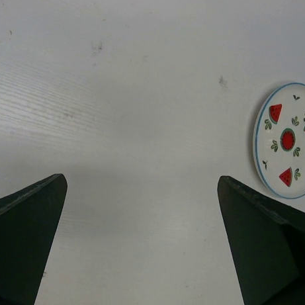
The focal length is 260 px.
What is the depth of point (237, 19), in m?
0.40
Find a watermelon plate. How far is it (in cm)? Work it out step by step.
Pixel: (292, 140)
Edges: (289, 198), (294, 83)
Size in the image = √((294 − 289)² + (198 − 83)²) = 115 px
Real size ≈ 20.4 cm
Distance = focal length × real size ÷ size in the image = 260 × 20.4 ÷ 115 = 46.1 cm
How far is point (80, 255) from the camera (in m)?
0.31
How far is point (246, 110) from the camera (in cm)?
41.7
